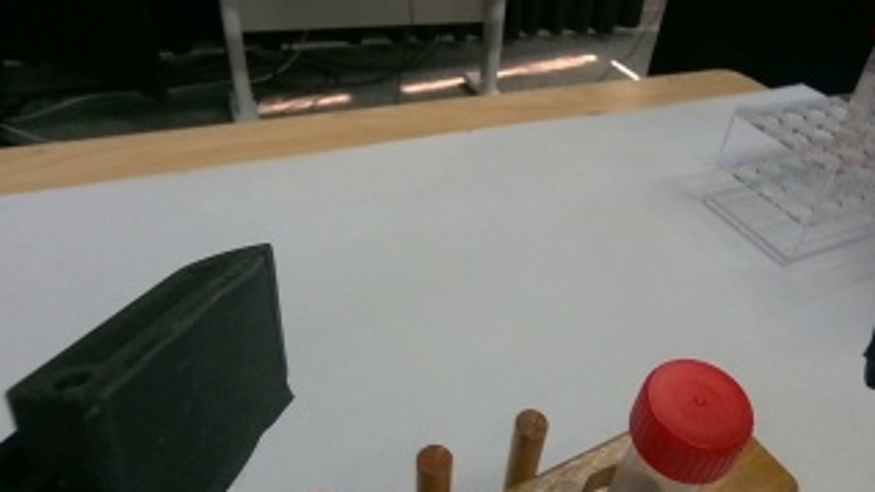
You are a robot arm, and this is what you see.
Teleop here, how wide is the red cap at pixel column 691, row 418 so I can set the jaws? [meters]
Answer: Maybe 0.020 meters.
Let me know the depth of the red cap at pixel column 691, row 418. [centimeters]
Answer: The depth is 10.9 centimeters.
